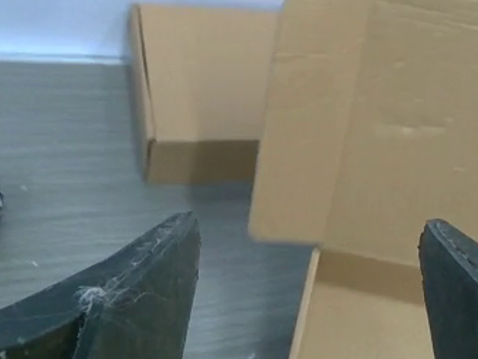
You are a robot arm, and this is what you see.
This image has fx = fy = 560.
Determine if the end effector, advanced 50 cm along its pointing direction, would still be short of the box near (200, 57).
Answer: no
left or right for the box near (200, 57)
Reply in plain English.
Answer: Compared with the jaws, the box near (200, 57) is off to the left.
